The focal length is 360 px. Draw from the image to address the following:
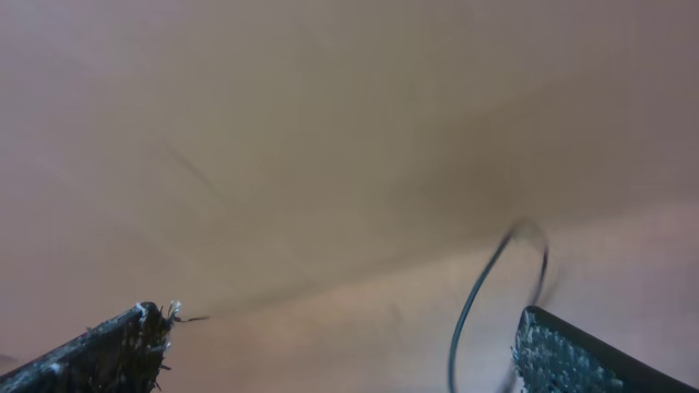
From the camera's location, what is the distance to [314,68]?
30.2 centimetres

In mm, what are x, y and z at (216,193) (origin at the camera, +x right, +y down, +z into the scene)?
(-151, -1, 413)

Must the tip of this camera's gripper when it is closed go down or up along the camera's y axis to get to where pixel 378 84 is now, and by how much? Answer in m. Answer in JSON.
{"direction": "up", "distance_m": 0.132}

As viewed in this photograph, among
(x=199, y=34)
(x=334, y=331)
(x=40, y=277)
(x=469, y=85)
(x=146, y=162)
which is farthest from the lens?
(x=40, y=277)

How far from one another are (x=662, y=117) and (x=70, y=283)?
80.4cm

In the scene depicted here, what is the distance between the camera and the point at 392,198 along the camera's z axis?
1.354 ft

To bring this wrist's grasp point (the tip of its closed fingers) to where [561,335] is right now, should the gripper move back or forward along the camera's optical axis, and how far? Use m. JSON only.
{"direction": "back", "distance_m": 0.018}

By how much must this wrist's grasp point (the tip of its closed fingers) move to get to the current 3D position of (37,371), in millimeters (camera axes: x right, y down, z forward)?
(-52, -5, -35)

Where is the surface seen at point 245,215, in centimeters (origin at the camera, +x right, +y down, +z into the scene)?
(-12.5, 2.6, 44.0)

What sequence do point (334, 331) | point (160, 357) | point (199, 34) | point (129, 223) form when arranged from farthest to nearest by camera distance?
point (334, 331)
point (129, 223)
point (199, 34)
point (160, 357)

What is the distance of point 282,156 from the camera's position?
14.66 inches

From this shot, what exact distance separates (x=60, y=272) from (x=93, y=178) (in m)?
0.248

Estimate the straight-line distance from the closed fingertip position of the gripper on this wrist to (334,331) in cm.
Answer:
45.4

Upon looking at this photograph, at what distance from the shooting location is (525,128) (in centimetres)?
34.1

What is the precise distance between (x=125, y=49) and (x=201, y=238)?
256mm

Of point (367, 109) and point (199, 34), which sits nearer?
point (199, 34)

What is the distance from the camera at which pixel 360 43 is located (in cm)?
28.6

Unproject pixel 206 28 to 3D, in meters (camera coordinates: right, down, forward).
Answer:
(-0.110, -0.132, 0.279)

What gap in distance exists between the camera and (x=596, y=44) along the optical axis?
282 mm

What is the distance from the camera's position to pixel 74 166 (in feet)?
1.268

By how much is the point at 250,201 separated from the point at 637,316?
438 mm

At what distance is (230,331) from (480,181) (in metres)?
0.480

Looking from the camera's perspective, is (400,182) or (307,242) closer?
(400,182)

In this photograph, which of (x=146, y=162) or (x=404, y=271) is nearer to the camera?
(x=146, y=162)

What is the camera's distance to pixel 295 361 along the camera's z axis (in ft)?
1.691

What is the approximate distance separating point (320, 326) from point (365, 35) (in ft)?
1.365

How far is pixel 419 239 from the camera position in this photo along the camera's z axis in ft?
1.533
